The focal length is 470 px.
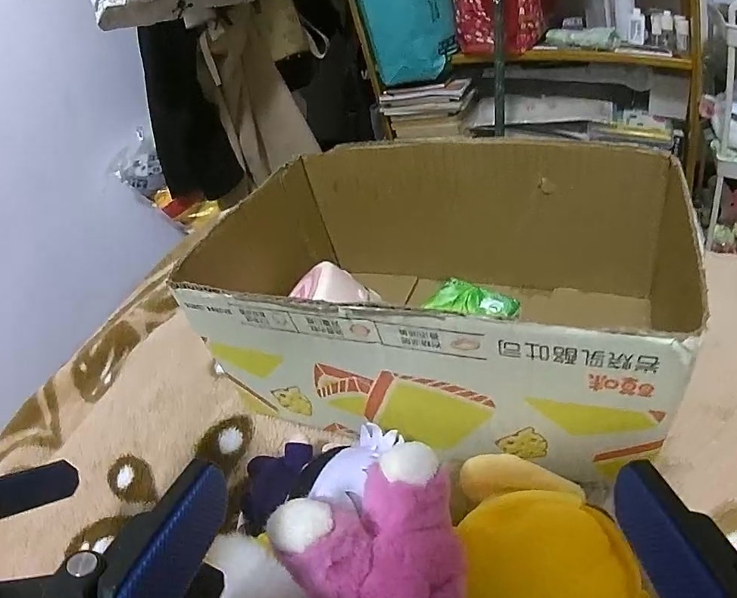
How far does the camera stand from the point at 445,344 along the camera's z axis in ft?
0.55

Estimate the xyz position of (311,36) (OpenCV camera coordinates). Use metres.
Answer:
(-0.150, -0.626, 0.989)

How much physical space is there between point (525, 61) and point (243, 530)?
3.101ft

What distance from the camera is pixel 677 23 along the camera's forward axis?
0.63 m

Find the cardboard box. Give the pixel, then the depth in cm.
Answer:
[438,358], 17.5 cm

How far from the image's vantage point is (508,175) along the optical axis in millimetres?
263

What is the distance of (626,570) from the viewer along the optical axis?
0.434ft

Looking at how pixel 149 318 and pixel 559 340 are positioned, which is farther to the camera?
pixel 149 318

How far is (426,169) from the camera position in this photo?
28.4cm

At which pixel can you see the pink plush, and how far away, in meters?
(382, 585), 0.122 meters

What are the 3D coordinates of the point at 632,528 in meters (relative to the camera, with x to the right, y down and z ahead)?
(0.058, 0.051, 0.083)

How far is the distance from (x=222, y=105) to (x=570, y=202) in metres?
0.94

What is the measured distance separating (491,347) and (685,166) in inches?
34.81

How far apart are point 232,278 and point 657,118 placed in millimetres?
909

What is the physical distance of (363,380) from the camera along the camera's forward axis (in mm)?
210

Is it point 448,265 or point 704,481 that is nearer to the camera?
point 704,481

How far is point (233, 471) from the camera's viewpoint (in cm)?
26.9

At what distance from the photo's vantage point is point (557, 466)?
197mm

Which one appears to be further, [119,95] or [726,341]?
[119,95]
